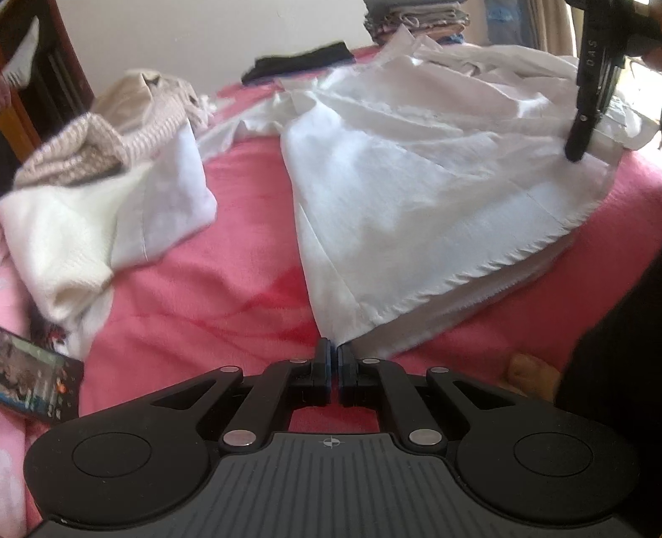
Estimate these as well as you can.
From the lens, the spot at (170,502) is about 3.7cm away.
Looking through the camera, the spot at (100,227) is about 25.6cm away.
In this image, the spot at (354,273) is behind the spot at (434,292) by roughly 2.8cm.
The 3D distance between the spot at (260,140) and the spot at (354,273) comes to 26.5cm.
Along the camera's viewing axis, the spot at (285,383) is 8.5cm out.
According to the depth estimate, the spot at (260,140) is 36.0cm from the camera.
